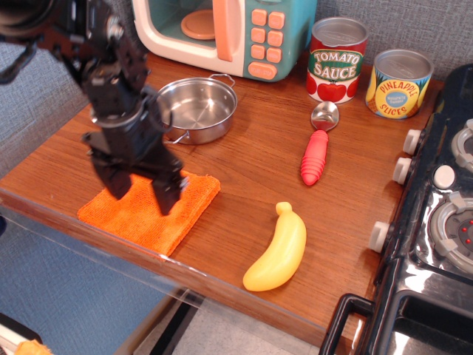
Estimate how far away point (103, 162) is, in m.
0.40
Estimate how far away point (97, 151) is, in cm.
40.0
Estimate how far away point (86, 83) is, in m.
0.32
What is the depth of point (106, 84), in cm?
31.7
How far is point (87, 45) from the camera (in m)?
0.26
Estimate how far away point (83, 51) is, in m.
0.28
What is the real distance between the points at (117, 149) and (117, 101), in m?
0.05
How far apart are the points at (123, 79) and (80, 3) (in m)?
0.07
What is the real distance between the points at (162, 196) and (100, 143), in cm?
7.1
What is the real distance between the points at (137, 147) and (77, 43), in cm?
11.9
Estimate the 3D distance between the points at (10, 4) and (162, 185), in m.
0.19
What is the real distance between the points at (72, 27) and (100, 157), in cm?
15.6
